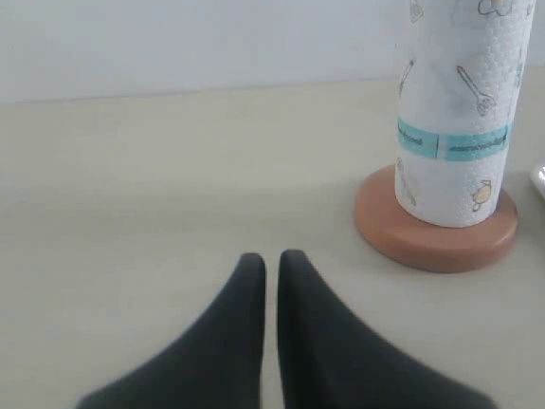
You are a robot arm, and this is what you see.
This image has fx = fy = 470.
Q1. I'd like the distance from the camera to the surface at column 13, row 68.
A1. 646 mm

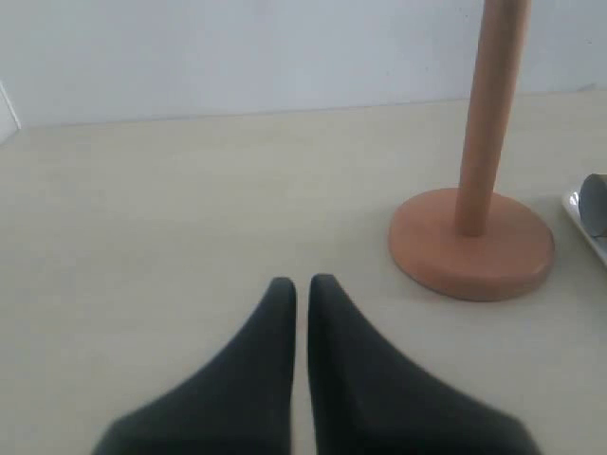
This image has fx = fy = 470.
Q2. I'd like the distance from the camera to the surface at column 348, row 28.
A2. 604 mm

